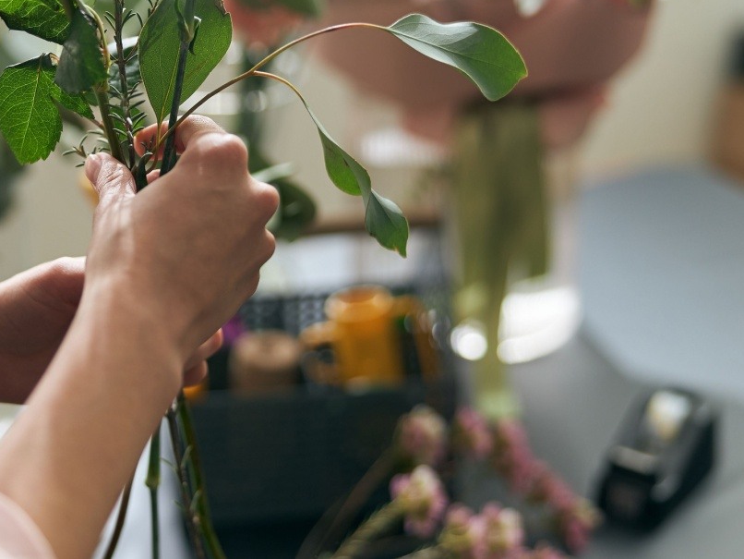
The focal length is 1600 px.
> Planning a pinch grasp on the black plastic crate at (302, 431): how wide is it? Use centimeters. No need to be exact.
22 cm, roughly.
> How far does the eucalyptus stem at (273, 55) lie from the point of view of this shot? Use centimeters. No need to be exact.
Roughly 69 cm from the viewpoint.
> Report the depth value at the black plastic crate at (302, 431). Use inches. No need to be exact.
Its depth is about 49 in.
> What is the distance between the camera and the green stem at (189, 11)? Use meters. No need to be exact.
I'd say 0.69 m.
